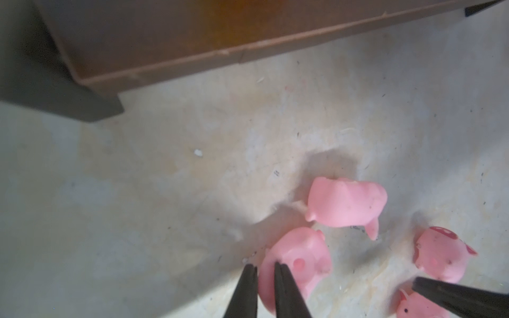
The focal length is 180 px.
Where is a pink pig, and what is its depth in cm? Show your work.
Pixel: (345, 202)
Opposite edges: (340, 226), (352, 180)
Apparent size = sqrt((352 - 340)**2 + (226 - 180)**2) = 48 px
Real size ~ 2.4 cm
Distance from the camera = focal length * real size / apparent size = 180 * 2.4 / 48 = 9.0 cm
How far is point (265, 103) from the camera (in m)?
0.098
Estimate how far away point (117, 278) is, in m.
0.081
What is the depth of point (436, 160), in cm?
16.1
